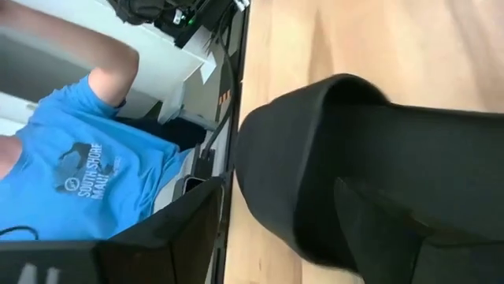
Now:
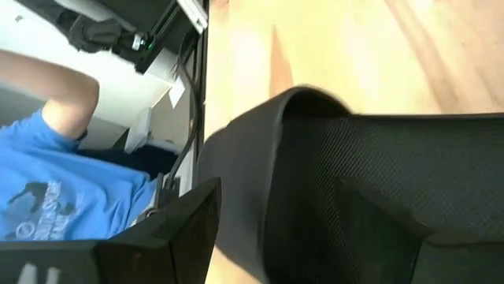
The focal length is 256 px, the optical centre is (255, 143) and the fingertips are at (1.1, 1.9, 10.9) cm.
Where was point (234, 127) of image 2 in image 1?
[276, 106]
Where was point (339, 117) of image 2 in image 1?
[380, 106]
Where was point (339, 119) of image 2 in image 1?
[380, 107]
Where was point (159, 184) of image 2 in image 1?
[196, 153]
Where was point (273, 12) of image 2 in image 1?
out of view
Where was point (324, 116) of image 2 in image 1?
[364, 103]
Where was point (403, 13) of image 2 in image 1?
[458, 4]
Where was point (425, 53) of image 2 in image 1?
[476, 47]
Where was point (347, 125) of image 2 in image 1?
[386, 116]
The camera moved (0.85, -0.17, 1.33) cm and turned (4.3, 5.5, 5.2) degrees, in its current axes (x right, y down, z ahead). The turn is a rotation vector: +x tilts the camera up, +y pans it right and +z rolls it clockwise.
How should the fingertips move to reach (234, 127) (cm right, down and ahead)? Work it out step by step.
Match in image 1: (276, 106)
Lens distortion: small
Without the rotation = (276, 106) rotated by (-4.3, -5.5, -5.2) degrees = (249, 125)
Disparity in x = 249 - 234 = 15 px
Pixels from centre = 249 - 255 = -6 px
Depth = (focal length * move right - pixels from centre * move ahead) / disparity = (256 * 0.85 - (-6) * 1.33) / 15 = (217.6 - (-7.98)) / 15 = 225.58 / 15 = 15.0 cm
Right of the camera = (x - centre x) * depth / focal length = (234 - 255) * 15.0 / 256 = -1.2 cm
Down from the camera = (y - centre y) * depth / focal length = (127 - 143) * 15.0 / 256 = -0.9 cm
From the fingertips = (right, down, depth) - fingertips = (-1.2, -0.9, 15.0) - (1.1, 1.9, 10.9) = (-2.3, -2.8, 4.1) cm
Would closing now pinch that exact spot? no
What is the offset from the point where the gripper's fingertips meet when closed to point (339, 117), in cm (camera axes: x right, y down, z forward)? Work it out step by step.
Match in image 1: (380, 106)
Lens distortion: small
Without the rotation = (380, 106) rotated by (-4.3, -5.5, -5.2) degrees = (347, 117)
Disparity in x = 347 - 339 = 8 px, too small to triangulate
Estimated depth: about 12.9 cm
Right of the camera = (x - centre x) * depth / focal length = (339 - 255) * 12.9 / 256 = 4.2 cm
Down from the camera = (y - centre y) * depth / focal length = (117 - 143) * 12.9 / 256 = -1.3 cm
From the fingertips = (right, down, depth) - fingertips = (4.2, -1.3, 12.9) - (1.1, 1.9, 10.9) = (3.1, -3.2, 2.0) cm
Would closing now pinch that exact spot? no
